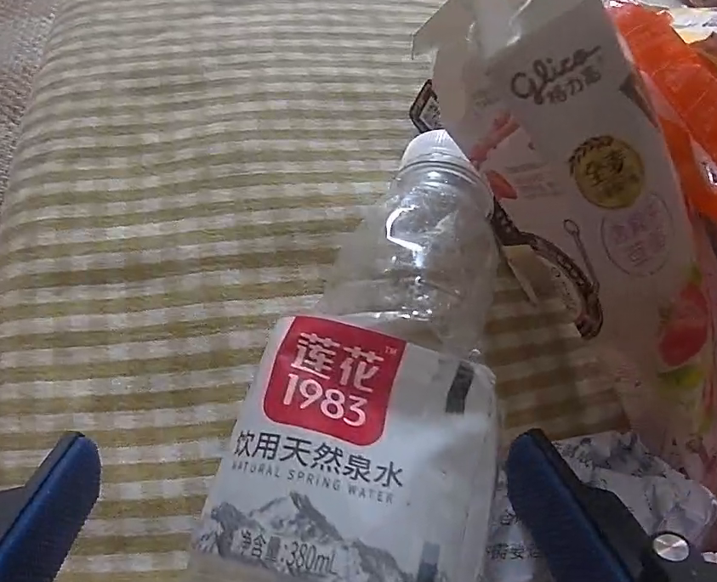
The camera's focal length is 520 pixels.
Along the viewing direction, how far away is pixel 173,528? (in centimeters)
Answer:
12.3 centimeters
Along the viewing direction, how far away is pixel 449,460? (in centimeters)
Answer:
9.4 centimeters
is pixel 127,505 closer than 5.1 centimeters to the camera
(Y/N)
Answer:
N
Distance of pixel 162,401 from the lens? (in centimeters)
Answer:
13.7 centimeters
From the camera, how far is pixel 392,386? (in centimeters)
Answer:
9.9 centimeters
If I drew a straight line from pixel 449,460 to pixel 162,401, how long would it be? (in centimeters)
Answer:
8.4 centimeters
